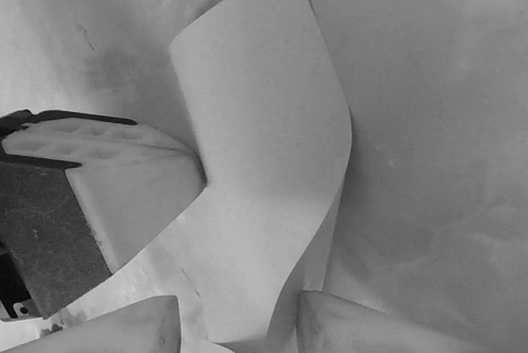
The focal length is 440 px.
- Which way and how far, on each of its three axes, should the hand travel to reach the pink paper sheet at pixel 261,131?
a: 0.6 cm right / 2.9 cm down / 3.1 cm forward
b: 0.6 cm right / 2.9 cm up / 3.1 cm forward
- b: 0.6 cm right / 2.9 cm up / 3.1 cm forward
